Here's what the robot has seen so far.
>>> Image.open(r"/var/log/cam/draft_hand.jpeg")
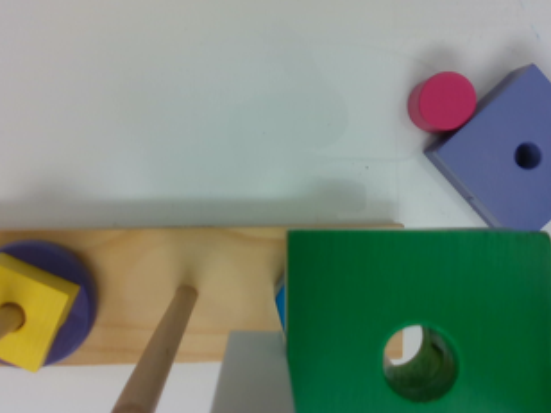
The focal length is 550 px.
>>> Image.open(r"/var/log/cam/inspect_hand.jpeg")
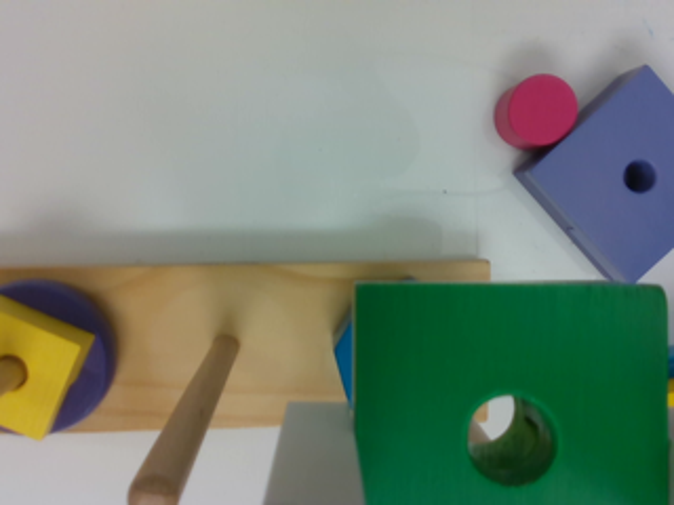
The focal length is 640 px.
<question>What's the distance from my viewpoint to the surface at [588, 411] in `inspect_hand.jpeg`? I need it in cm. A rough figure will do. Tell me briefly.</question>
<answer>Looks like 11 centimeters.</answer>
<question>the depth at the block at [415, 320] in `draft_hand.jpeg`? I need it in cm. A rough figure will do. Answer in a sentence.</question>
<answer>Its depth is about 11 centimeters.</answer>
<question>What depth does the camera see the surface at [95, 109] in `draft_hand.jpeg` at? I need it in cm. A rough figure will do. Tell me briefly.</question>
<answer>Estimated at 35 centimeters.</answer>
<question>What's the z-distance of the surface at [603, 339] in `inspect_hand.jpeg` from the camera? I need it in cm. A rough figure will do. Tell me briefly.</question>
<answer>11 centimeters.</answer>
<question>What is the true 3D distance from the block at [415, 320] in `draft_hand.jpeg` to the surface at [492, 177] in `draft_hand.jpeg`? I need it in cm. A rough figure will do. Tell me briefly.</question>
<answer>Roughly 25 centimeters in a straight line.</answer>
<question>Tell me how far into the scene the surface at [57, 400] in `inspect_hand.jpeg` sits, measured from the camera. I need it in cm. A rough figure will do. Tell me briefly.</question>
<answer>Depth: 29 centimeters.</answer>
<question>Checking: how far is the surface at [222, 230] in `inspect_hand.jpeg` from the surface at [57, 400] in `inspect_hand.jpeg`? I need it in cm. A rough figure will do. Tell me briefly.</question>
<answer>11 centimeters or so.</answer>
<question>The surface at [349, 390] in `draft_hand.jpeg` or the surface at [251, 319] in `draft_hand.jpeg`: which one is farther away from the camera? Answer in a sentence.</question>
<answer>The more distant is the surface at [251, 319] in `draft_hand.jpeg`.</answer>
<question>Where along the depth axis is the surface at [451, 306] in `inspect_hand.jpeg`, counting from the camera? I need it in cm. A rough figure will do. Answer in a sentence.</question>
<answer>That's 11 centimeters.</answer>
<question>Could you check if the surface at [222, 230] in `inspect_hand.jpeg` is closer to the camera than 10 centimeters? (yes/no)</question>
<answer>no</answer>
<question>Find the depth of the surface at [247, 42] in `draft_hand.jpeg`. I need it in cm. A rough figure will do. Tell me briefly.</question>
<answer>Roughly 34 centimeters.</answer>
